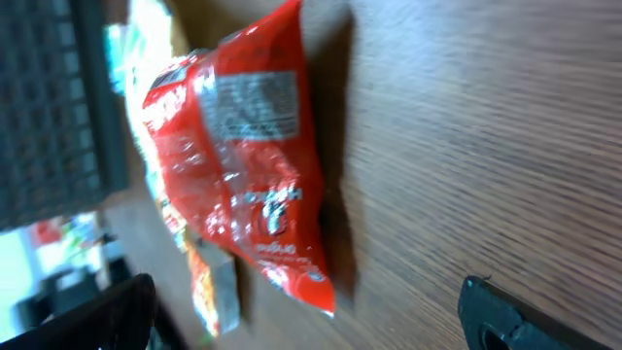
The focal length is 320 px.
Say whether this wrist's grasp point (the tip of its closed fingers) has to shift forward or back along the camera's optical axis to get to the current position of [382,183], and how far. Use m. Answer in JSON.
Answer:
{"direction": "forward", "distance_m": 0.052}

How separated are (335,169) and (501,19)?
0.09 metres

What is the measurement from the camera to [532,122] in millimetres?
99

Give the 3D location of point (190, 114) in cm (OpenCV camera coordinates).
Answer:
(-5.6, -2.9, 15.0)

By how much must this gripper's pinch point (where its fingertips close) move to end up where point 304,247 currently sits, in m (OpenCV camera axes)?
(-0.002, 0.003, 0.069)

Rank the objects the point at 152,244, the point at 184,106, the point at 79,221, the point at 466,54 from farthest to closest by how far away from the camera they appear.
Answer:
1. the point at 79,221
2. the point at 152,244
3. the point at 184,106
4. the point at 466,54

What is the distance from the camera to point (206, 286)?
259 millimetres

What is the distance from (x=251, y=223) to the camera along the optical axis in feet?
0.56

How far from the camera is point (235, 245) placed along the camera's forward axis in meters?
0.18

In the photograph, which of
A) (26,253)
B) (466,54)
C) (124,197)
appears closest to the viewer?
(466,54)

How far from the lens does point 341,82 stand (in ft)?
0.50

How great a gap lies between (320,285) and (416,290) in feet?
0.17

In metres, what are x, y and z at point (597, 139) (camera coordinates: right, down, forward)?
(0.082, -0.010, 0.089)

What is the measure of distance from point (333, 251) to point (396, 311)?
4.5 cm

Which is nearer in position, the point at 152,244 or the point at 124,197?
the point at 152,244

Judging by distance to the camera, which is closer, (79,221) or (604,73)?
(604,73)

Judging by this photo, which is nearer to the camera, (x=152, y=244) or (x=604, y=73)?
(x=604, y=73)

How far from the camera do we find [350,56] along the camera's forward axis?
0.480ft

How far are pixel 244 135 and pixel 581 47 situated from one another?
12.6cm

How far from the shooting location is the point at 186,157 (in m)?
0.16

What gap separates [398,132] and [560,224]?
0.06 meters

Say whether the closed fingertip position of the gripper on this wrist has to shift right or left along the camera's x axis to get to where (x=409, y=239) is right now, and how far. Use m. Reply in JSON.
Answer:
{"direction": "right", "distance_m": 0.046}

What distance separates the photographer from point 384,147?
142 millimetres

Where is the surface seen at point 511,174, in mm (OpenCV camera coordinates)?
(69, 0, 106)

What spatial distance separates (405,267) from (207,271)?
0.17 m

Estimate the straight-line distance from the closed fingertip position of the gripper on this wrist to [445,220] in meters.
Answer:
0.07

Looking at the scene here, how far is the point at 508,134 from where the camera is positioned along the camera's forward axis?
0.343 ft
